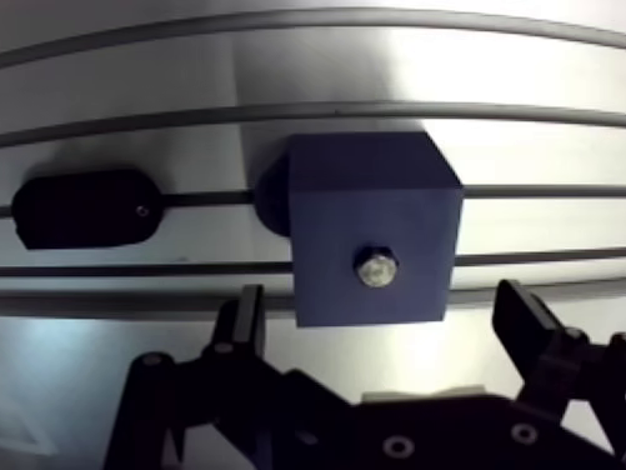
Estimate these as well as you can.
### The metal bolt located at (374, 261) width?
1.8 cm

